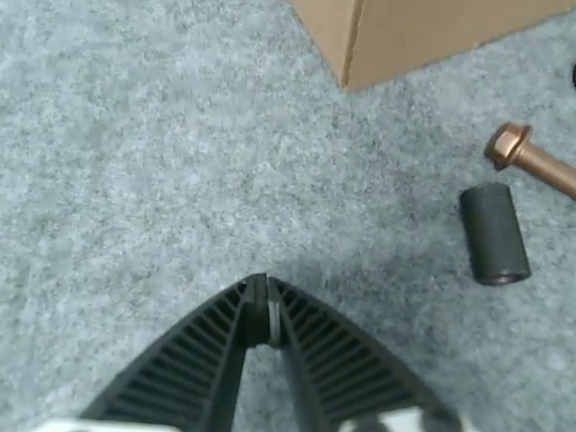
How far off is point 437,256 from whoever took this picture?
The z-distance from the camera to point 437,256 is 17.2 centimeters.
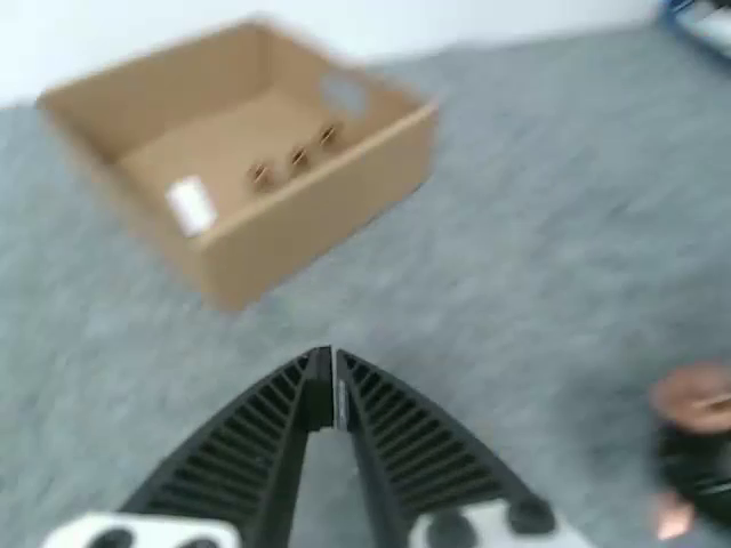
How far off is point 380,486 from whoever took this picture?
The z-distance from the camera to point 380,486 is 9.0 centimeters.
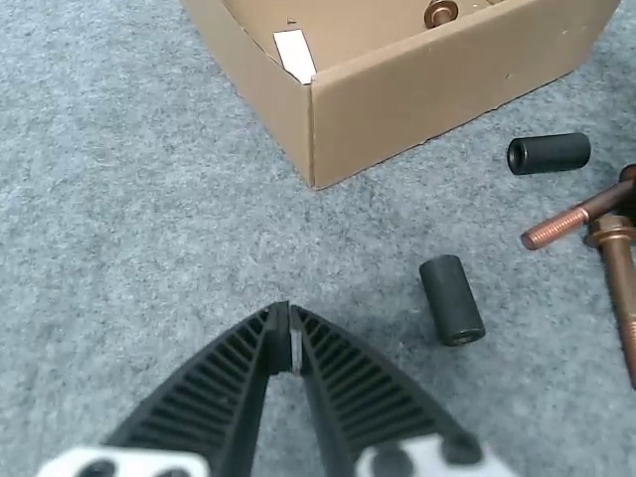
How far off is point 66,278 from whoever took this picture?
The z-distance from the camera to point 66,278 is 20.4 centimeters.
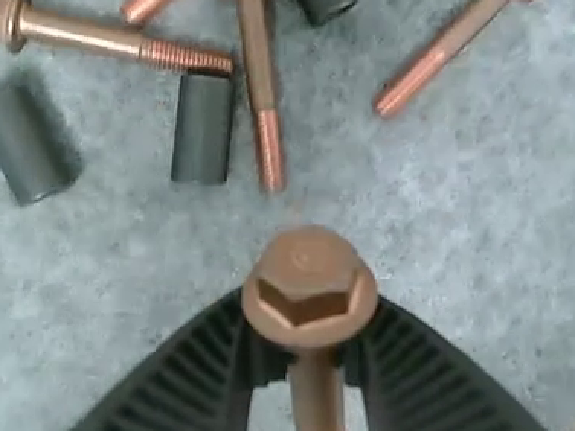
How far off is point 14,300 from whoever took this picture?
The z-distance from the camera to point 14,300 is 23.6 centimeters.
